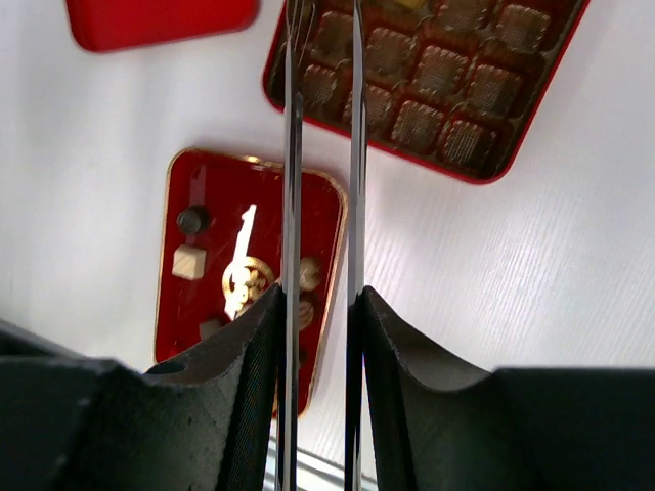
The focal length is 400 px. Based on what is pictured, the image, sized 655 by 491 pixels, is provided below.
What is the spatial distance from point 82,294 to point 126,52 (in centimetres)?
25.4

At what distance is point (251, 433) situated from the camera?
0.261 ft

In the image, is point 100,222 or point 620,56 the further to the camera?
point 100,222

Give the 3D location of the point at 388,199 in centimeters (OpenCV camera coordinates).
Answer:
(4.9, -3.8, 33.4)

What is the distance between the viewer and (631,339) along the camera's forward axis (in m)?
0.311

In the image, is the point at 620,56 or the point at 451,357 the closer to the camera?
the point at 451,357

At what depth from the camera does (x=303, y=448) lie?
15.97 inches

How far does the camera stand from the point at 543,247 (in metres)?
0.312

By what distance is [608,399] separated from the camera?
0.033 meters

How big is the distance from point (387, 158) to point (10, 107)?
385 millimetres

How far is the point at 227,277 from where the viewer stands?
1.254 feet

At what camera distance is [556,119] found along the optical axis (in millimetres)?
292

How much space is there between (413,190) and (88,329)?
1.249 ft

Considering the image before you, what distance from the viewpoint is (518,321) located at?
1.080 ft

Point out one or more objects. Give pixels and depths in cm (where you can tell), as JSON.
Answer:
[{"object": "flat red lid", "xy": [155, 20], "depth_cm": 34.8}, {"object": "red compartment box", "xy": [409, 155]}]

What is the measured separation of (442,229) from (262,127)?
0.578ft

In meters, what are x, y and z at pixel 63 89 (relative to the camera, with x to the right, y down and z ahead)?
(-0.258, -0.151, 0.385)

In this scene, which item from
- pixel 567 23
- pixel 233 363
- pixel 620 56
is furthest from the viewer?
pixel 620 56
